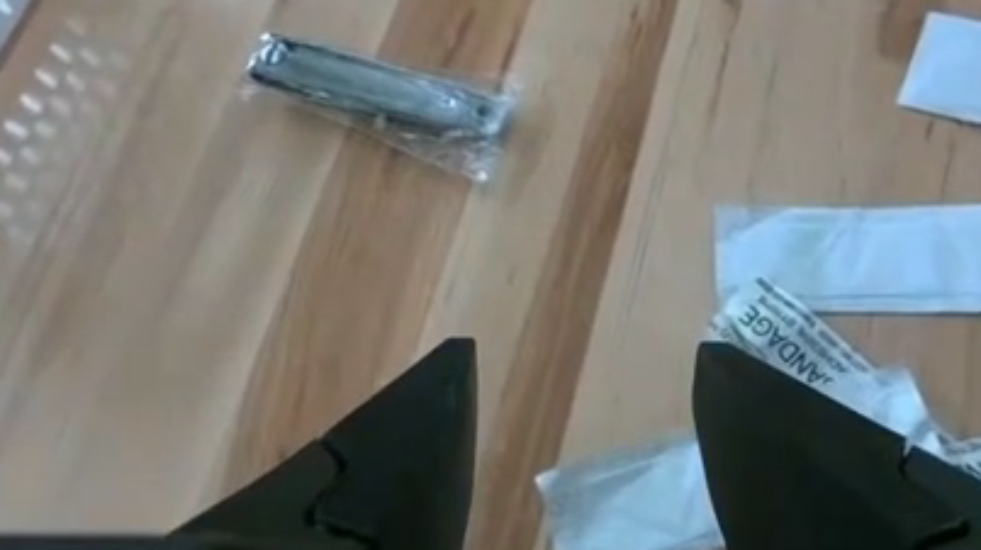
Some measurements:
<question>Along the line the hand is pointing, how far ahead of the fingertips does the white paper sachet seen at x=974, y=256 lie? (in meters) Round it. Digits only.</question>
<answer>0.08</answer>
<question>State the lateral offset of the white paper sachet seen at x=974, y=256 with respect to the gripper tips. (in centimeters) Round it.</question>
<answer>right 10</answer>
